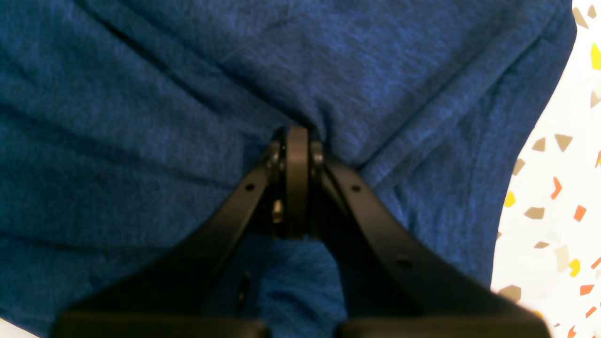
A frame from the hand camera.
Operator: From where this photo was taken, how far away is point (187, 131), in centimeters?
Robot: approximately 10.8 centimeters
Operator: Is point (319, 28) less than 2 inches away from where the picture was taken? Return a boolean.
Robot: false
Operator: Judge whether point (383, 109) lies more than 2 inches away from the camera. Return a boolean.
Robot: true
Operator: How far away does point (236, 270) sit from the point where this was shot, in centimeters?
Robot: approximately 6.2 centimeters
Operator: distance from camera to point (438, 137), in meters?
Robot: approximately 0.112 meters
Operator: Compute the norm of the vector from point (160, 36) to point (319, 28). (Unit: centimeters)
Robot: approximately 6.2 centimeters
